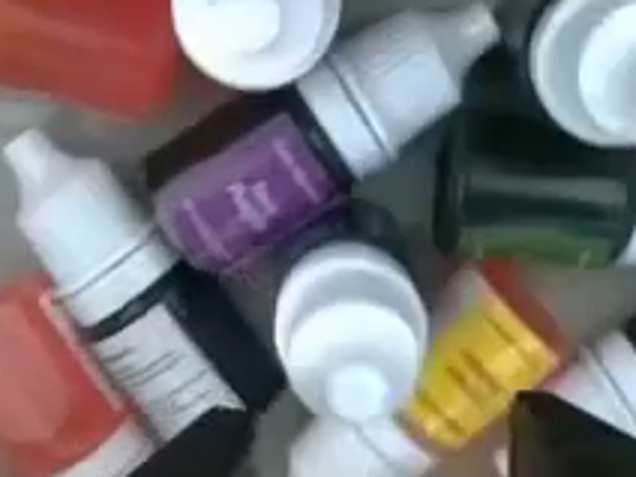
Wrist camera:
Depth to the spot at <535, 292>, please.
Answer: 141mm
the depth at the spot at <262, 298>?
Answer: 138mm
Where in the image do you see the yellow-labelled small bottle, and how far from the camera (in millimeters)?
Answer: <469, 370>, 126mm
